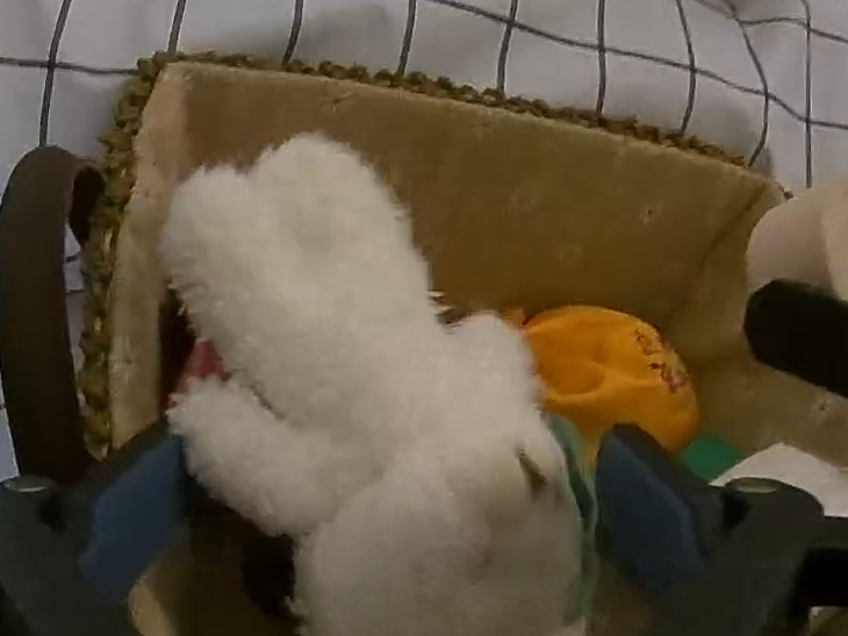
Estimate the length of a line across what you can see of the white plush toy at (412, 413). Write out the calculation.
Actual span ~ 5.8 cm
Endpoints: (207, 487), (533, 370)
Span in the image = sqrt((533 - 207)**2 + (487 - 370)**2) = 346 px
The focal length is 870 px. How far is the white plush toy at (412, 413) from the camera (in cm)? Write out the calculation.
Depth = focal length * actual span / span in the image = 870 * 5.8 / 346 = 14.6 cm
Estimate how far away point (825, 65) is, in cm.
32.4
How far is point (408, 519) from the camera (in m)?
0.125
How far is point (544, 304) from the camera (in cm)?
30.5
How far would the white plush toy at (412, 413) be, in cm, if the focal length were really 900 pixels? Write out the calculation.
Depth = focal length * actual span / span in the image = 900 * 5.8 / 346 = 15.1 cm
